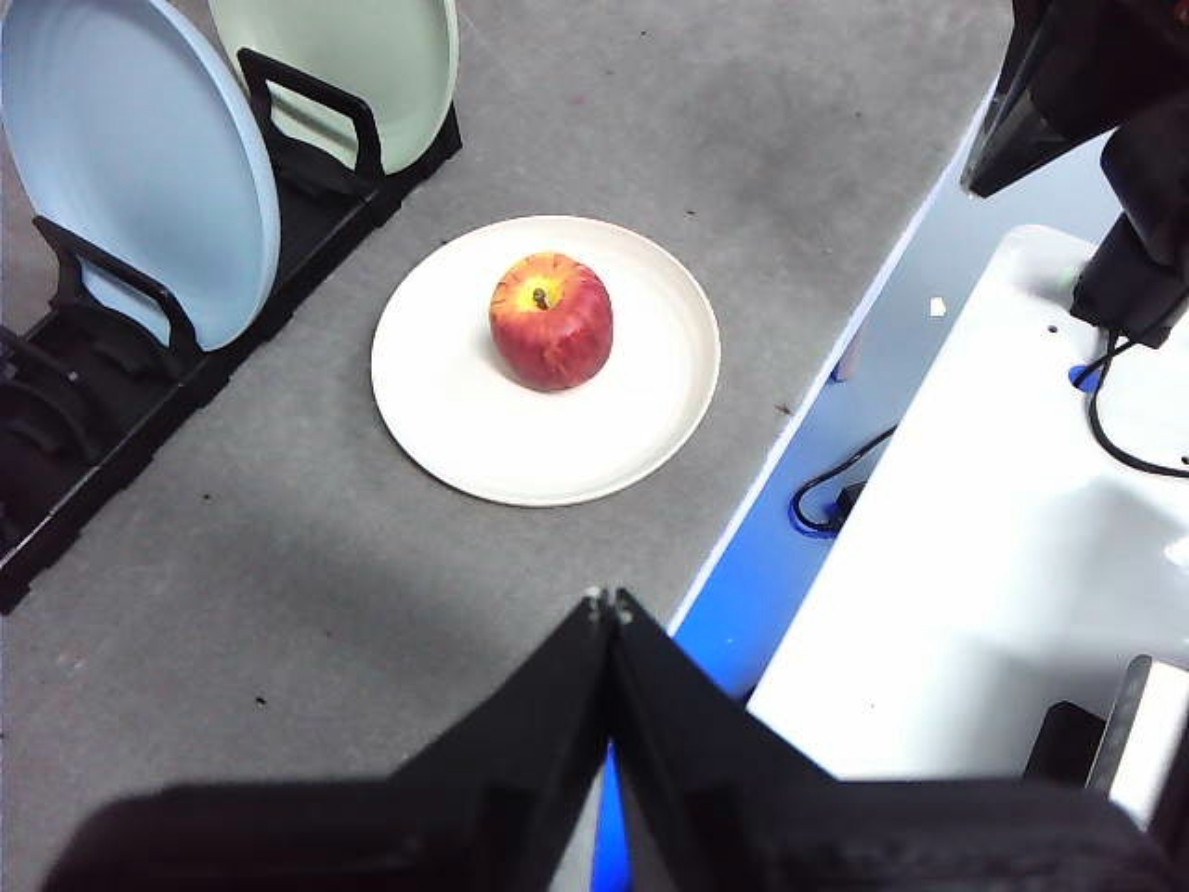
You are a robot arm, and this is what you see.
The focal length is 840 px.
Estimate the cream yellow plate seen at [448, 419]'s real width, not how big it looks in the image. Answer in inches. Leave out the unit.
8.1
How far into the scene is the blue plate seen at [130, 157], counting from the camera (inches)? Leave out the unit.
18.7
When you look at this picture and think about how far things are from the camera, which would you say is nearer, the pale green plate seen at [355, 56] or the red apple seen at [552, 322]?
red apple
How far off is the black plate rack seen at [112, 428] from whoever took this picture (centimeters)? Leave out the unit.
46.5
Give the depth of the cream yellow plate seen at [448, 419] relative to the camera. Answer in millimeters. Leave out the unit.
492
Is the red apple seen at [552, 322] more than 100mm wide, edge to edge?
no
